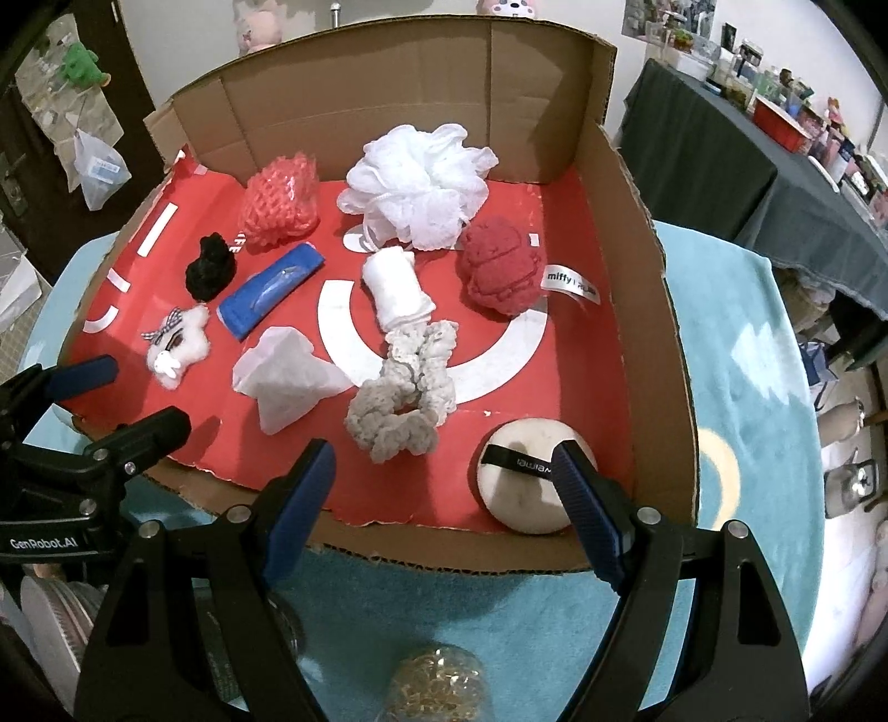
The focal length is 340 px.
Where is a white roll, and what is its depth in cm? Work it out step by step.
Pixel: (389, 276)
Opposite edges: (373, 296), (418, 280)
Size in the image = √((418 − 373)² + (296 − 280)²) = 48 px
Real size ≈ 2.6 cm
Depth = focal length × real size ÷ size in the image = 340 × 2.6 ÷ 48 = 18.4 cm
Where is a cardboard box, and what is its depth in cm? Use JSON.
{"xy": [528, 89], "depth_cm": 17.6}
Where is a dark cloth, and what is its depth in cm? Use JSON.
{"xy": [704, 169], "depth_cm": 47.5}
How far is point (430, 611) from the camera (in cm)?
12.3
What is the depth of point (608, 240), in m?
0.165
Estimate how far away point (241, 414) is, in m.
0.166
